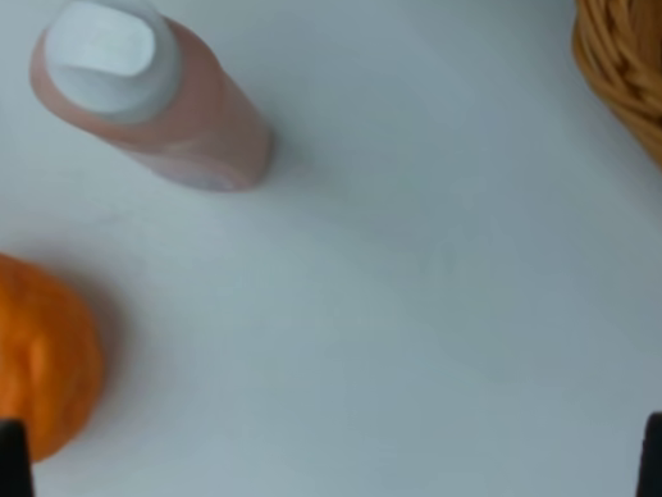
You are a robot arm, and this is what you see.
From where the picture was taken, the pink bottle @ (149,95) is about 0.164 metres away.
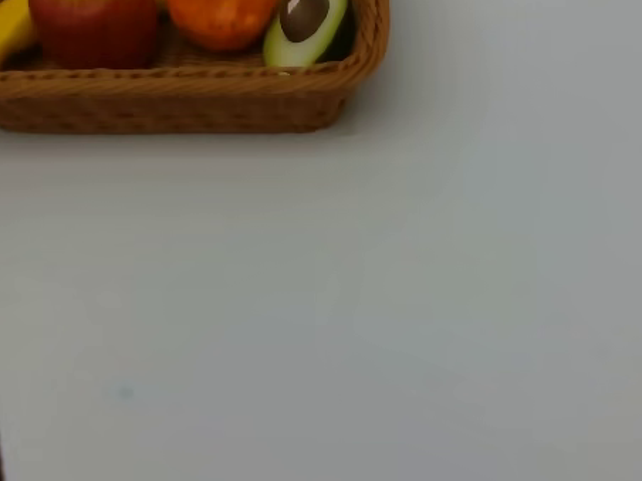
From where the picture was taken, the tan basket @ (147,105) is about 0.517 metres away.
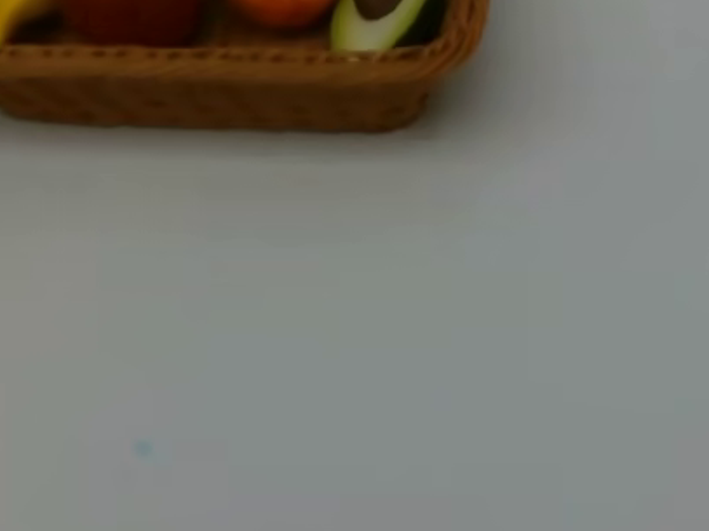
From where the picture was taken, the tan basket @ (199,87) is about 0.512 metres away.
